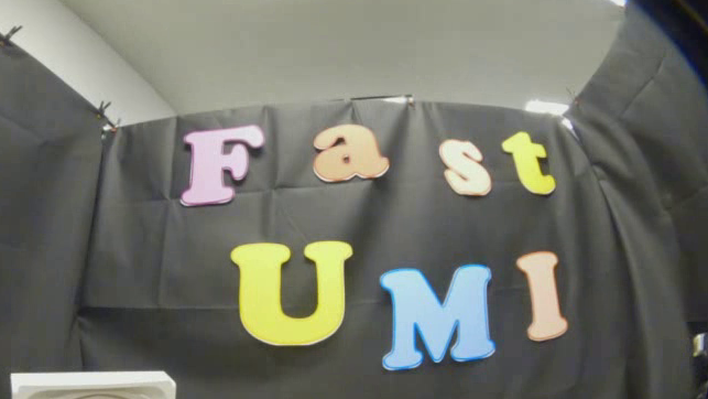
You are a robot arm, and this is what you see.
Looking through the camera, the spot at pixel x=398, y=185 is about 115.5 cm away.
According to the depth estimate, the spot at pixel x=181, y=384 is 76.3 cm from the camera.
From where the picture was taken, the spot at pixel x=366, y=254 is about 103.0 cm away.
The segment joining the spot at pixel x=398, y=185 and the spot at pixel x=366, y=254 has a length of 28.4 cm.
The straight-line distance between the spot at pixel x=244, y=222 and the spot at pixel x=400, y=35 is 223.5 cm.
